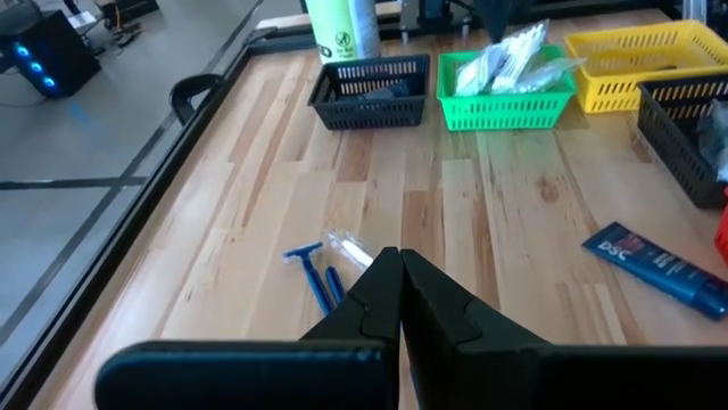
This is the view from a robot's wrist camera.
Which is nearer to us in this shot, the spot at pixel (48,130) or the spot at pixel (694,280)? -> the spot at pixel (694,280)
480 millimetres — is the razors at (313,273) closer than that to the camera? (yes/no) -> yes
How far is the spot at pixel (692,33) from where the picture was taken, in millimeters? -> 449 millimetres
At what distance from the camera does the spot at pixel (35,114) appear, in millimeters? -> 2818 millimetres
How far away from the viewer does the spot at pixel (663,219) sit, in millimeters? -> 338 millimetres
